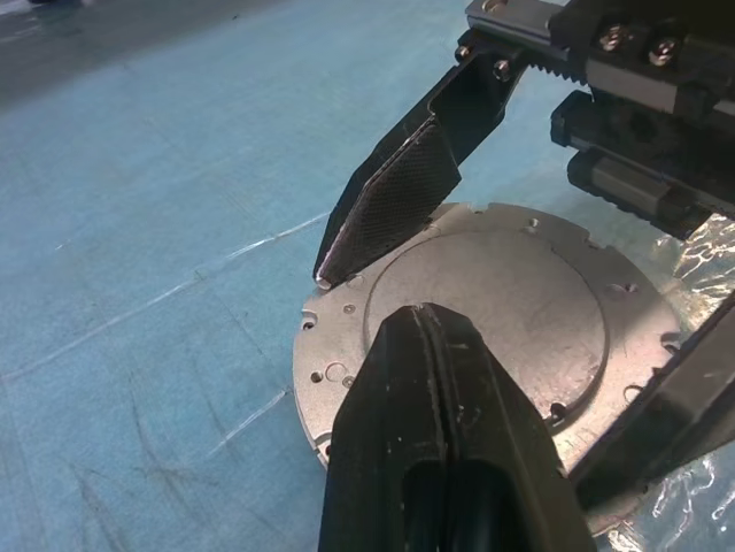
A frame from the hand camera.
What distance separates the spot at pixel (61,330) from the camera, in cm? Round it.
17 centimeters.
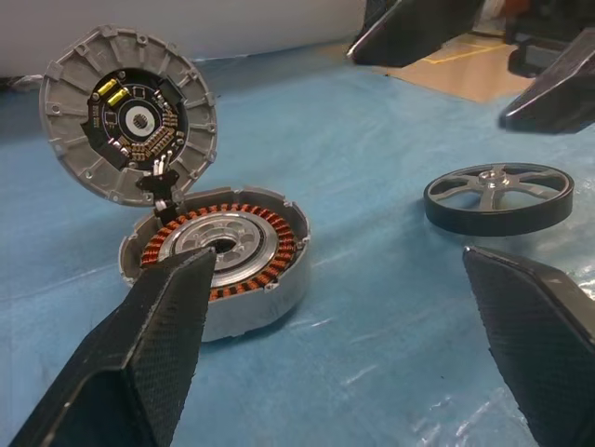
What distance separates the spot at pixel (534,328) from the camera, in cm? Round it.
7 centimeters.
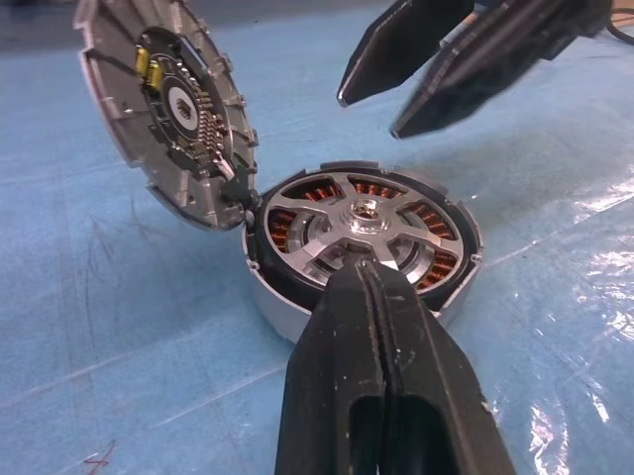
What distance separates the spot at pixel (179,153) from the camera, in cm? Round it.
13 centimeters.
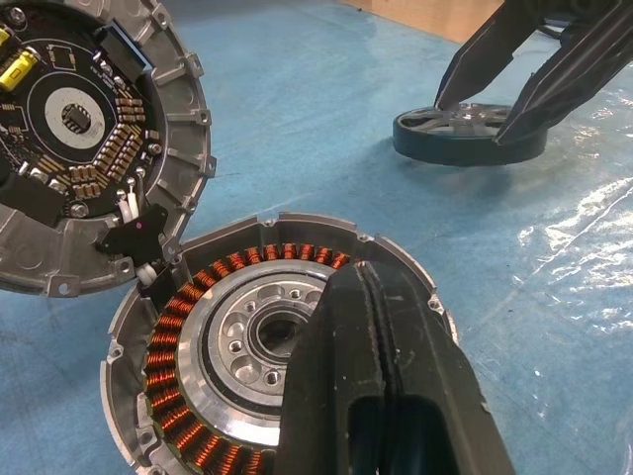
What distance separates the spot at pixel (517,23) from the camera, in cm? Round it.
20 centimeters.
